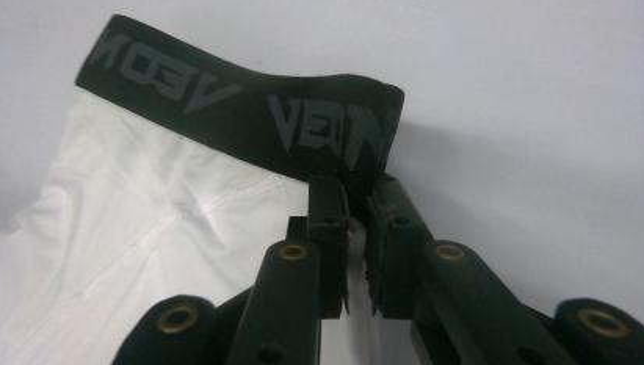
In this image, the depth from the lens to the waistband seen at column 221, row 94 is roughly 0.12 m.
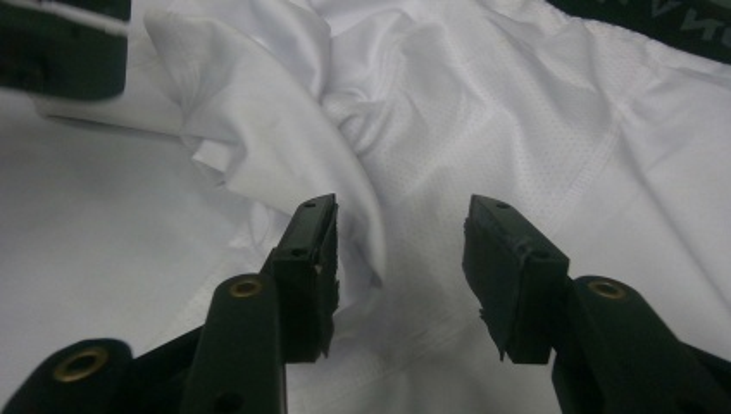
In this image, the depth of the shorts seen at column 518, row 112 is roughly 0.16 m.
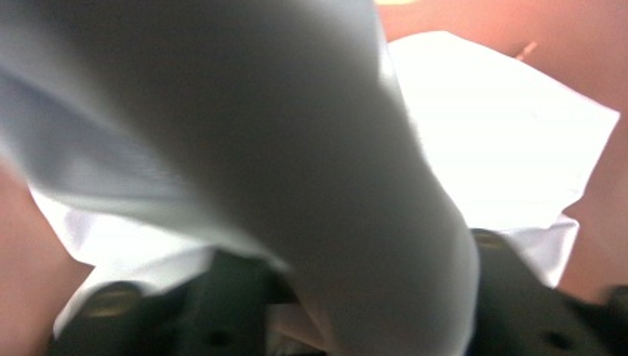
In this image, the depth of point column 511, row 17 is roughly 0.11 m.
